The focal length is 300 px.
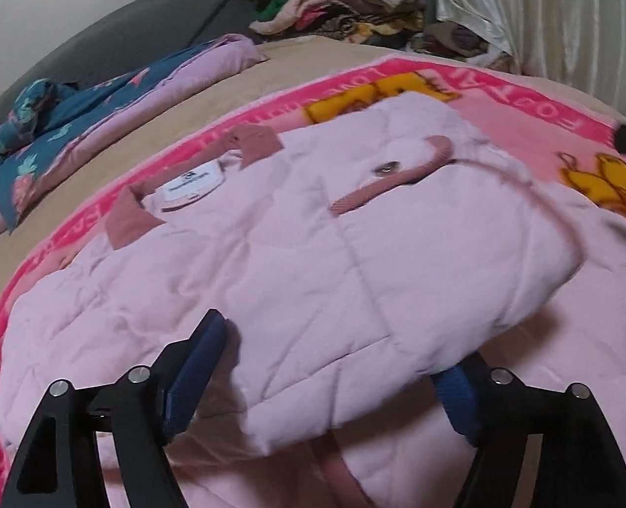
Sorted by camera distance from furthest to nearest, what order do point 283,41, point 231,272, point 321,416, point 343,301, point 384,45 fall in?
point 384,45 → point 283,41 → point 231,272 → point 343,301 → point 321,416

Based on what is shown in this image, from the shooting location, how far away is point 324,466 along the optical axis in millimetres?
117

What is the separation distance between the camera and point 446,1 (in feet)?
3.789

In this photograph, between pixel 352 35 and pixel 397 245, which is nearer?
pixel 397 245

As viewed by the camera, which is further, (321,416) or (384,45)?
(384,45)

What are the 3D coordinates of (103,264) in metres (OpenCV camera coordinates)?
(-0.154, 0.010, 0.185)

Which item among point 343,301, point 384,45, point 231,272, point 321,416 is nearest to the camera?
point 321,416

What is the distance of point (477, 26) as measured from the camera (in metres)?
1.033

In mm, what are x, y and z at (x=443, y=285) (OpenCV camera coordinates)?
(45, 11, 98)

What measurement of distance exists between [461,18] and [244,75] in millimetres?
1211

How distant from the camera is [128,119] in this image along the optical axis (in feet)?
2.715

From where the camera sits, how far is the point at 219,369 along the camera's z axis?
0.359 feet

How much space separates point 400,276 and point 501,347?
0.257 feet

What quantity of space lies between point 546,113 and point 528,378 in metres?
0.400

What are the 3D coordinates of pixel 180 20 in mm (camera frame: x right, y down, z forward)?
(-783, -1339, 1246)

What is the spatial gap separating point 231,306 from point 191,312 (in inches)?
1.05

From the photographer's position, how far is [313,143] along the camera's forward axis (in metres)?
0.267

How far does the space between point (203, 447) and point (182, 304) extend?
7.4 centimetres

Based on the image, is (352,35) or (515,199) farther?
(352,35)

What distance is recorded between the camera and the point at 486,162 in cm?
19.7

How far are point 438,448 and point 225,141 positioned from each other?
40.6 centimetres

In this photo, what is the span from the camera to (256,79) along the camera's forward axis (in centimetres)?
78.4

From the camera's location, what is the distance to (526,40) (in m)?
0.937
